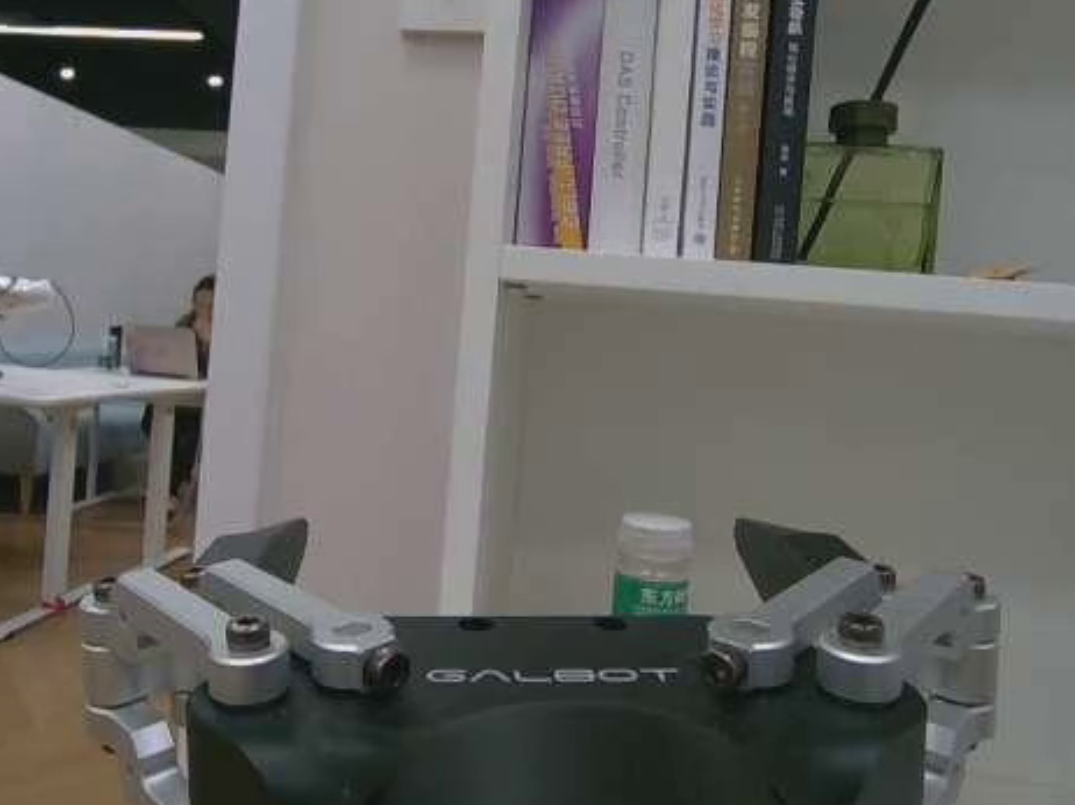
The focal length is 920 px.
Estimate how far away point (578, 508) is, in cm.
71.1
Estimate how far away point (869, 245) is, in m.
0.566
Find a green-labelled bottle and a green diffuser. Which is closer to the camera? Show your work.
Green-labelled bottle: pixel (652, 566), depth ≈ 48.7 cm
Green diffuser: pixel (869, 184), depth ≈ 56.6 cm
Depths: 48.7 < 56.6
Closer: green-labelled bottle
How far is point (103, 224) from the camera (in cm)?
513.9
